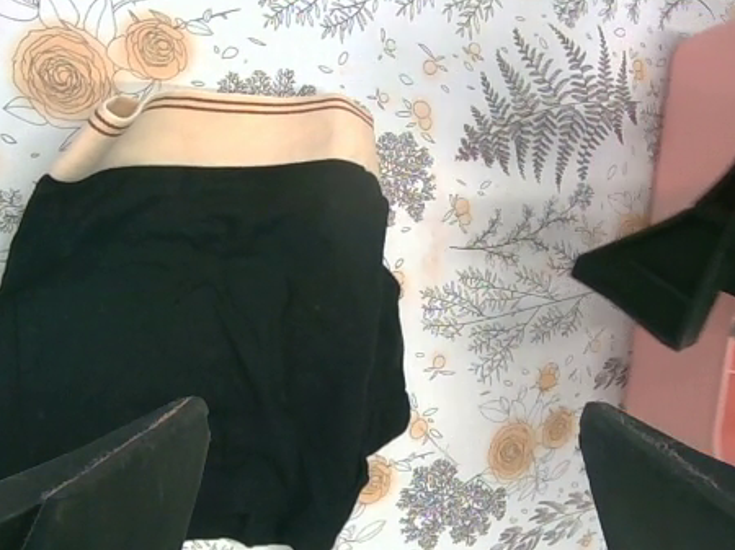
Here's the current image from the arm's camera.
Q1. To put the floral cloth at pixel x=507, y=74 at the image centre by sliding the object itself, should it move left or right?
Options: right | left
A1. left

Q2. If this photo were rotated a quarter turn anticlockwise, which part would the floral cloth at pixel x=507, y=74 end up in, bottom or top?
Options: bottom | top
A2. top

Q3. Is it false that the black fabric at pixel x=236, y=289 sits right of the photo's centre?
Options: no | yes
A3. yes

Q4. If something struck the black fabric at pixel x=236, y=289 on its right as seen in the photo, would the black fabric at pixel x=236, y=289 move toward the edge or the middle of the frame?
Options: the edge | the middle
A4. the edge

